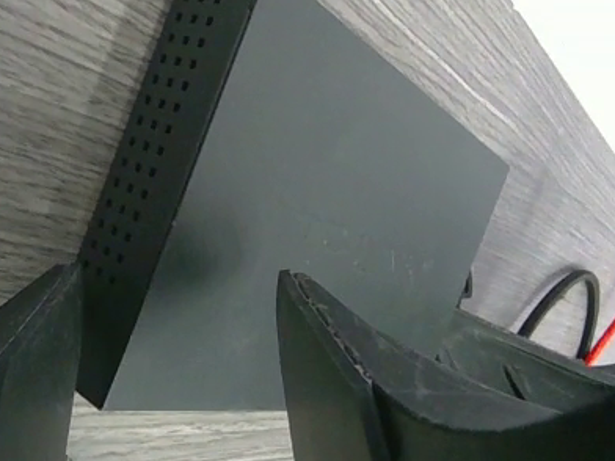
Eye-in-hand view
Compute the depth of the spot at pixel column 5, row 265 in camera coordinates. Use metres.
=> 0.135 metres.
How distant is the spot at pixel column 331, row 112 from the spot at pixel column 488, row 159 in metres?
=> 0.099 metres.
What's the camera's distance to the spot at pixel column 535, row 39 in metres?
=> 0.315 metres.
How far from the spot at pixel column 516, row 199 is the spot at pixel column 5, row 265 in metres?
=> 0.274 metres.
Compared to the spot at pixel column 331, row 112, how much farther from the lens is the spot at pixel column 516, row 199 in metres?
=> 0.188 metres.
